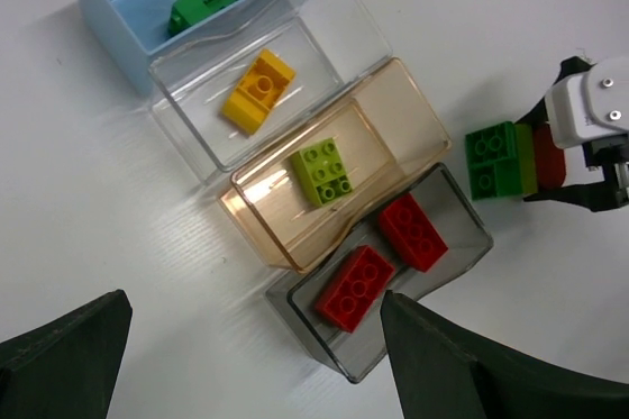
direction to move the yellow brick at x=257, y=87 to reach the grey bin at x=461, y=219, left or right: right
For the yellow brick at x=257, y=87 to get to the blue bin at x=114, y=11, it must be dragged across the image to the left.
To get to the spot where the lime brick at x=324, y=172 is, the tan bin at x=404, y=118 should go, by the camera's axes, 6.6cm to the left, 4.5cm down and 1.0cm back.
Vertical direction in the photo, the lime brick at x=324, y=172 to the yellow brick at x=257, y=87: up.
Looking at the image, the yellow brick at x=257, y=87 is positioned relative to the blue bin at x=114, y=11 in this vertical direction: down.
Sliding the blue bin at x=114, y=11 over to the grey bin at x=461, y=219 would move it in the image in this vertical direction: down.
